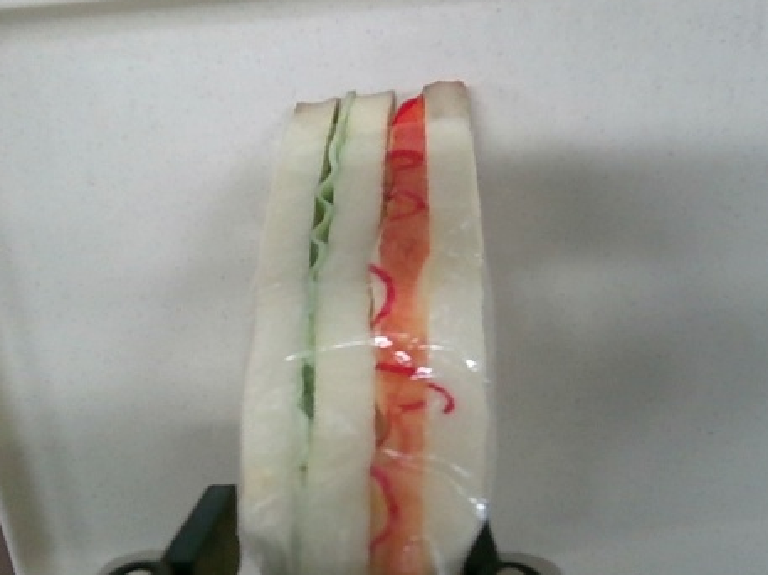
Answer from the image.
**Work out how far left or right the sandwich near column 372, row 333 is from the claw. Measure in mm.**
My estimate is 8 mm right.

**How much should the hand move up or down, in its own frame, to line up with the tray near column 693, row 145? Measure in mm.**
For the arm to point straight at the tray near column 693, row 145, its up/down shift in the end effector's frame is 93 mm up.

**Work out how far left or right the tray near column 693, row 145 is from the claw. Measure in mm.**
My estimate is 94 mm right.

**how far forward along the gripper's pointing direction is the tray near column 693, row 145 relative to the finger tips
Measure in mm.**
The tray near column 693, row 145: 30 mm.

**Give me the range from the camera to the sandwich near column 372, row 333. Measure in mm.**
The camera is 131 mm from the sandwich near column 372, row 333.

